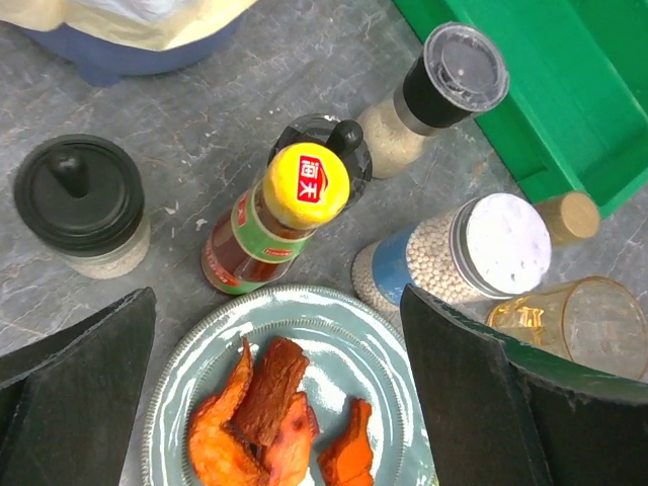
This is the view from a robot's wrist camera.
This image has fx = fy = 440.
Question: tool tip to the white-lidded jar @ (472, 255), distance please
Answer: around 13.0 cm

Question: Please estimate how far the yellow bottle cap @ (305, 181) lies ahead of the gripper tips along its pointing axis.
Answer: around 4.4 cm

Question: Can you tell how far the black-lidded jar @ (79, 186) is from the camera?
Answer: around 20.5 cm

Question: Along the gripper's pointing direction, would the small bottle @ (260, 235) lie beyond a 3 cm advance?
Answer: yes

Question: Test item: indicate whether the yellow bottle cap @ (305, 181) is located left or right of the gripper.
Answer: right

